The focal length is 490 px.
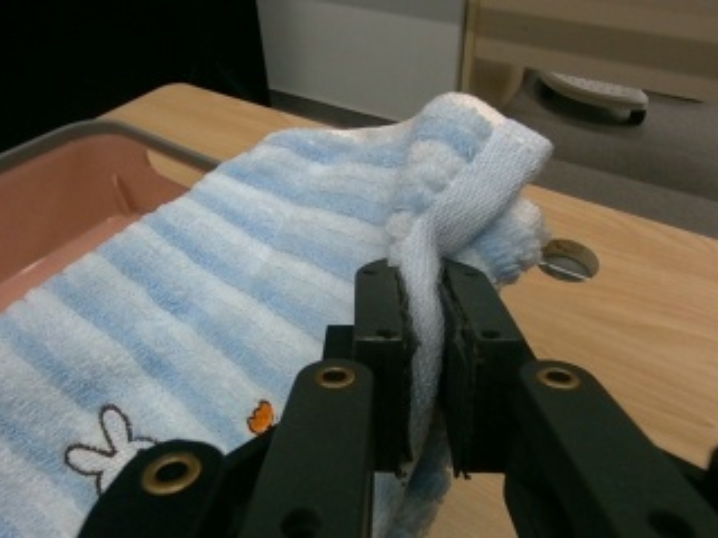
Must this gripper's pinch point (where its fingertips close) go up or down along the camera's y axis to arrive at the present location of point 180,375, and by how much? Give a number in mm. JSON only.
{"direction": "down", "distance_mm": 22}

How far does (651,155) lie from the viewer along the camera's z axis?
150.9cm

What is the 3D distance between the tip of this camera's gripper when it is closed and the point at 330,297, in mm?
34

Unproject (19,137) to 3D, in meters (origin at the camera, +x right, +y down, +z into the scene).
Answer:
(-0.919, -0.355, 1.338)

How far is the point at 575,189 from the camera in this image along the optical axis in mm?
1407

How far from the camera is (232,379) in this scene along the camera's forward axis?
0.13 meters

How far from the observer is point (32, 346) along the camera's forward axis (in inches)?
5.16

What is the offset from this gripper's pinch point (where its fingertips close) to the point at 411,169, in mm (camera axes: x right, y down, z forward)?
(1, -32, 13)

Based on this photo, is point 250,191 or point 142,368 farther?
point 250,191

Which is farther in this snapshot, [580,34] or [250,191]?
[580,34]

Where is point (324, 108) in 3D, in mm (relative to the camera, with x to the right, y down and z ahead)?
(-118, -553, 1685)

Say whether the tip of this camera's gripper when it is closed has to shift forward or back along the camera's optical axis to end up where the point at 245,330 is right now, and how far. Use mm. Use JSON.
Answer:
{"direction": "forward", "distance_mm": 28}

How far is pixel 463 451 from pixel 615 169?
1624 mm

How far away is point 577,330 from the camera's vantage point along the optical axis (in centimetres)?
32.6

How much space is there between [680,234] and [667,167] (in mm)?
1299

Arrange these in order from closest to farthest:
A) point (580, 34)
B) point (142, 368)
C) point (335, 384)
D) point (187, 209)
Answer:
point (335, 384)
point (142, 368)
point (187, 209)
point (580, 34)

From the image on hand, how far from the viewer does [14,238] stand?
1.244ft

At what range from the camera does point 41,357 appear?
13.0 cm

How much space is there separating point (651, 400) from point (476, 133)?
24.9 cm

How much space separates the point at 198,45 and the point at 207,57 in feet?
0.12

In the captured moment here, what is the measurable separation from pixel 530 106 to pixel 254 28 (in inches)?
39.65

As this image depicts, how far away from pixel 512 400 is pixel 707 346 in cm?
31.7

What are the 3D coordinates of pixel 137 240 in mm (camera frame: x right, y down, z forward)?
(-75, -10, 168)

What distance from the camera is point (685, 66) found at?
1.11 metres

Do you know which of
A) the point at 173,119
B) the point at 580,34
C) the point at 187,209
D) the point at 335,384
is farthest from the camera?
the point at 580,34

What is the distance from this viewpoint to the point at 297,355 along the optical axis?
126 mm

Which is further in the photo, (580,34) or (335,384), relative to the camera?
(580,34)
